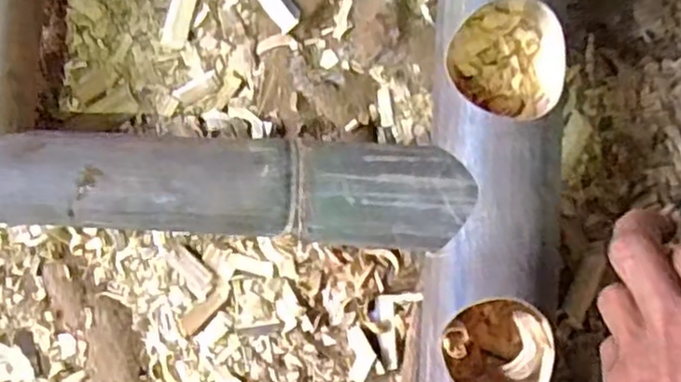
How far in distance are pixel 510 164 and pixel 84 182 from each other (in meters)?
0.263

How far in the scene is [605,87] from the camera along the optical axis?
514mm

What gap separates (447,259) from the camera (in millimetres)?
441

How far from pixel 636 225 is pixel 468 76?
16.1 centimetres

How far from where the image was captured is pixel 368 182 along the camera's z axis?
1.396 feet

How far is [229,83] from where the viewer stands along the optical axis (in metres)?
0.494

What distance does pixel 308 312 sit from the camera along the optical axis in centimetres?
48.6

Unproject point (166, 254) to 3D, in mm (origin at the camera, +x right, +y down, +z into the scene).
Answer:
(-128, 47, 479)

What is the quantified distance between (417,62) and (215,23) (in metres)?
0.150

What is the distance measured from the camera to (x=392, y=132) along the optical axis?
0.501 meters

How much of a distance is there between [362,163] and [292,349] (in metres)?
0.148

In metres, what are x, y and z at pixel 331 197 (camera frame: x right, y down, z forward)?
(-0.008, 0.004, 0.428)

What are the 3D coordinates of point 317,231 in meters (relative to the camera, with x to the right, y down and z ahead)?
(-0.017, 0.026, 0.435)

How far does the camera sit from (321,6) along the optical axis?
50.5 centimetres

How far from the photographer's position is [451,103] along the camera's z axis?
0.450 meters

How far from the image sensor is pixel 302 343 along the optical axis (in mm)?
483

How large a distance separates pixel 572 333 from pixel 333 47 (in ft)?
0.838

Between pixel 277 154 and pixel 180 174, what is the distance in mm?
63
